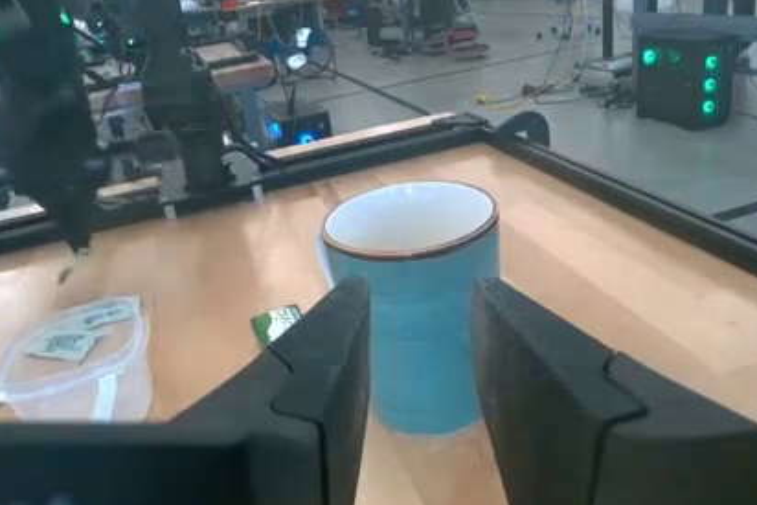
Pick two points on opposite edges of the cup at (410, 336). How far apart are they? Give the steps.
True size ≈ 14.0 cm
Opposite edges: (410, 184), (410, 432)
Apparent size = 432 - 184 = 248 px
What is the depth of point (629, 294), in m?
0.425
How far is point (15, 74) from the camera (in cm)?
41.6
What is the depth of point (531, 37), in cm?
474.6
